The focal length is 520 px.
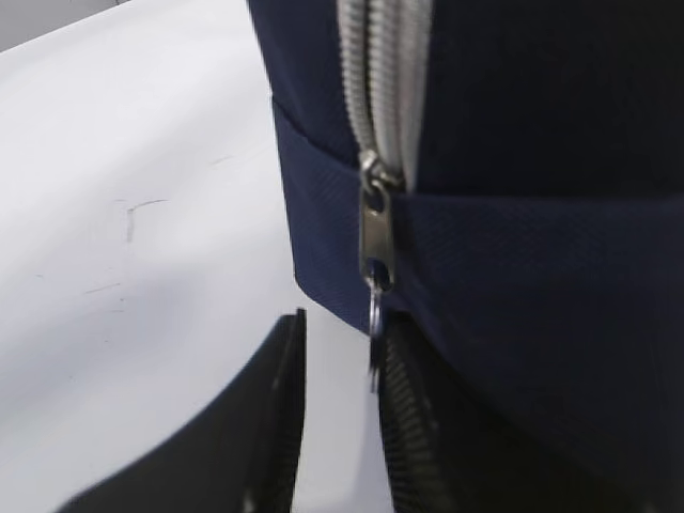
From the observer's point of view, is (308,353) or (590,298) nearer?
(590,298)

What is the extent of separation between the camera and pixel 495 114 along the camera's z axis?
8.3cm

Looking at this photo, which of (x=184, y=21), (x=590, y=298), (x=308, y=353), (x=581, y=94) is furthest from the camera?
(x=184, y=21)

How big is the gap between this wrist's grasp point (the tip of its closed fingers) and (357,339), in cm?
7.5

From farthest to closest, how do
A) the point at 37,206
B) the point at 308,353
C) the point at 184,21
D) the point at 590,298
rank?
1. the point at 184,21
2. the point at 37,206
3. the point at 308,353
4. the point at 590,298

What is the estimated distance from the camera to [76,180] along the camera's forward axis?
13.02 inches

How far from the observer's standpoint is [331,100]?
0.10 metres

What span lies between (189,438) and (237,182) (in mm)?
233

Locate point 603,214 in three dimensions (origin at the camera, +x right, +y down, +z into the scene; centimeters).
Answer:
(4.5, -0.4, 9.2)

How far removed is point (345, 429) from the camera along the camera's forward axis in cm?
16.8

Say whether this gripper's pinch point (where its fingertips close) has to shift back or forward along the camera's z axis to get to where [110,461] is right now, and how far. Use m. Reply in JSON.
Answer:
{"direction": "forward", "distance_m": 0.056}

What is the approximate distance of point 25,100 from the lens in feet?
1.49

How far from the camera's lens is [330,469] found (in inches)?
6.28

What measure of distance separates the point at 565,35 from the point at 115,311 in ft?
0.71

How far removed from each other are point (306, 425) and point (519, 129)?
0.12 meters

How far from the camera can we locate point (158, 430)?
18.2 cm

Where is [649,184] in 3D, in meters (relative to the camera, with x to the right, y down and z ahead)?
(0.051, -0.009, 0.088)

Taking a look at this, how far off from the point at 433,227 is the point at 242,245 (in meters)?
0.16

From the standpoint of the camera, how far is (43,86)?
47.5 cm

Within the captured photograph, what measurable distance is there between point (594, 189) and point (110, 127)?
36.5 cm

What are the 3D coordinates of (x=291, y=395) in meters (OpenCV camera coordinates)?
(-0.010, 0.029, 0.096)

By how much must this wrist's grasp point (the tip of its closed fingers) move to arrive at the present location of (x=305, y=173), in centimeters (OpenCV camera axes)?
(-0.9, -4.1, 0.8)

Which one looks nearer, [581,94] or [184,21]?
[581,94]

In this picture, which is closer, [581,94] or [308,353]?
[581,94]

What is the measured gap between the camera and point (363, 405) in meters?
0.17

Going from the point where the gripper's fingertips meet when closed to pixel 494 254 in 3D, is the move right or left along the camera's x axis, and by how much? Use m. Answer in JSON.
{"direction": "right", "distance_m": 0.031}
